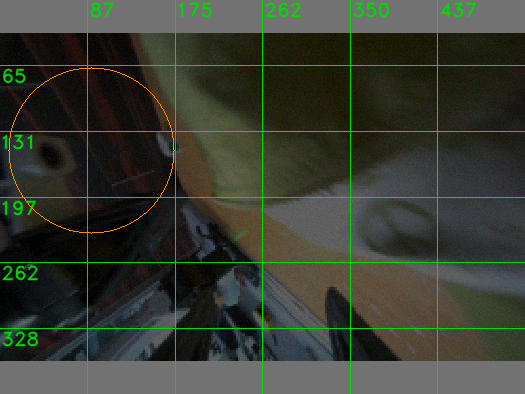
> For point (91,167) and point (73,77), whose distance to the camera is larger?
Point (91,167)
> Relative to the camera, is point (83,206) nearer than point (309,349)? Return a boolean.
False
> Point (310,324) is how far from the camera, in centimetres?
32.3 cm
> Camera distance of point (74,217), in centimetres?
12.1 cm
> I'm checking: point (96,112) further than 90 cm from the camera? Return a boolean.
False
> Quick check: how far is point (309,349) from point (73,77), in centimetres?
70.9 cm
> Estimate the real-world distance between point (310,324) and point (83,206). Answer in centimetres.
59.8 cm
